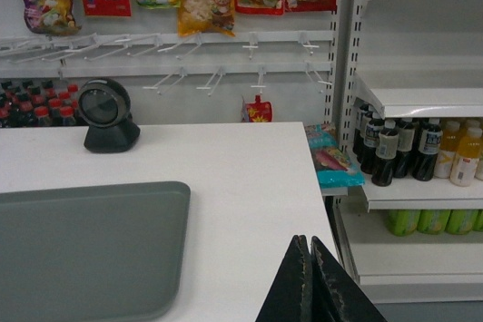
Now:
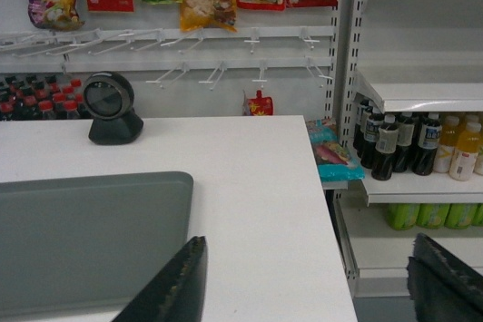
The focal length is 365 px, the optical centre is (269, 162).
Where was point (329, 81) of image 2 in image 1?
[328, 86]
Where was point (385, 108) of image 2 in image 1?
[385, 113]
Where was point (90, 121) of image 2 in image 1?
[86, 129]
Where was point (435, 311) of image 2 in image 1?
on the gripper
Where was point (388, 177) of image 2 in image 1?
[388, 183]
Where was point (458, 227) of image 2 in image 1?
[459, 232]
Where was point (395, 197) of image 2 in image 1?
[395, 203]
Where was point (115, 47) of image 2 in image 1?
[112, 52]
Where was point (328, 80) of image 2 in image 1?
[327, 85]
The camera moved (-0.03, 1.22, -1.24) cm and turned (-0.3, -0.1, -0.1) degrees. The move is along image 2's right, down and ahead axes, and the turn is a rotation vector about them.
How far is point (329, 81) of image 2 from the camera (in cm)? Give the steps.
In image 1: (328, 86)
Lens distortion: small
With the camera's turn undone = (328, 86) rotated by (0.3, 0.1, 0.1) degrees = (329, 84)
Disparity in y = 84 − 81 = 3 px, too small to triangulate
Depth ≈ 125.5 cm
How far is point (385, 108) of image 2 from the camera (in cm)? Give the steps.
In image 1: (385, 113)
Lens distortion: small
With the camera's turn undone = (385, 113) rotated by (0.3, 0.1, 0.1) degrees = (386, 111)
Disparity in y = 111 − 108 = 3 px, too small to triangulate
Depth ≈ 93.5 cm
